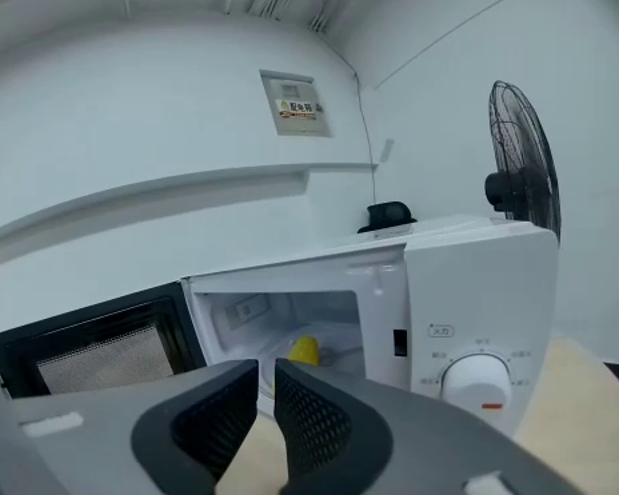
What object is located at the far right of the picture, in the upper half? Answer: The object is a black electric fan.
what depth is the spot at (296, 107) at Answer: Around 129.5cm.
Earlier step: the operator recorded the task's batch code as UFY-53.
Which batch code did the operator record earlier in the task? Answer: The operator recorded the batch code UFY-53.
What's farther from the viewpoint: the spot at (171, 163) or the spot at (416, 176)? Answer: The spot at (416, 176) sits farther back.
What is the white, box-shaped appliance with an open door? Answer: A microwave oven
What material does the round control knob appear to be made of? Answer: White plastic
